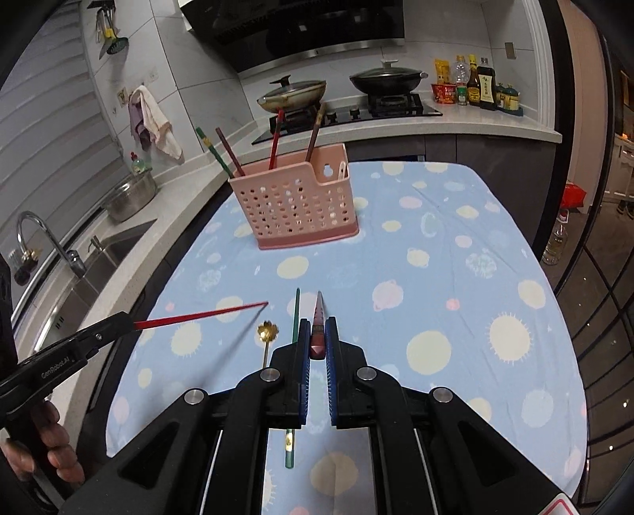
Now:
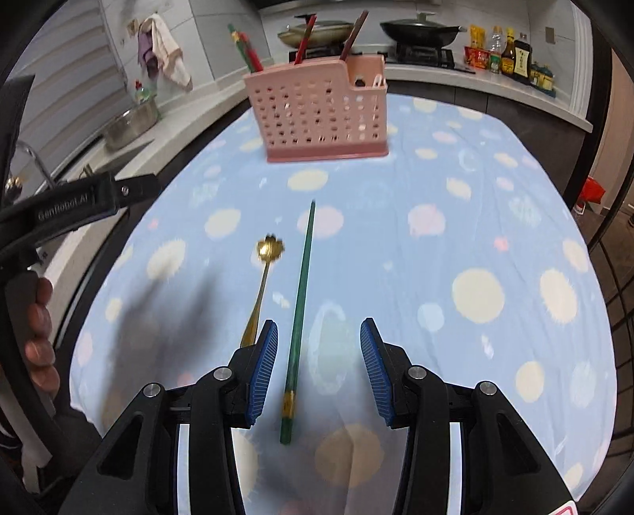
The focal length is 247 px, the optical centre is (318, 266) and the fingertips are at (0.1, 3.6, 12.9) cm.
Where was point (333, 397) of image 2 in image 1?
[320, 434]
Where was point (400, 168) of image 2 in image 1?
[369, 245]
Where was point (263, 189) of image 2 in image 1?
[257, 277]
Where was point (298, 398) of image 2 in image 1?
[295, 437]
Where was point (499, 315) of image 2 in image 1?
[446, 366]
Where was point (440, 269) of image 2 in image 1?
[397, 336]
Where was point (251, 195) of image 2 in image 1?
[248, 283]
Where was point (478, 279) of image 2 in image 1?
[428, 339]
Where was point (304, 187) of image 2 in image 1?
[290, 275]
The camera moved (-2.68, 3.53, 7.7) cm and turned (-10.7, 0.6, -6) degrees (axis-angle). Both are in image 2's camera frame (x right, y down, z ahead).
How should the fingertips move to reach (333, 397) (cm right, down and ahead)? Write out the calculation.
Match in image 1: (320, 434)
Lens distortion: too large to triangulate
Estimated depth ~ 15.3 cm
Right of the camera ~ 1.1 cm
Down from the camera ~ 9.0 cm
From the fingertips = (right, down, depth) - fingertips = (1.1, 9.0, 15.3) - (0.1, 3.6, 12.9) = (1.0, 5.4, 2.4) cm
Between the fingers? no
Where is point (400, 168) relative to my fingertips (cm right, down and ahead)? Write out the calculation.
Match in image 1: (369, 245)
Lens distortion: too large to triangulate
Estimated depth ~ 29.1 cm
Right of the camera ~ 10.7 cm
Down from the camera ~ -12.8 cm
From the fingertips = (right, down, depth) - fingertips = (10.7, -12.8, 29.1) - (0.1, 3.6, 12.9) = (10.6, -16.4, 16.2) cm
Between the fingers? no
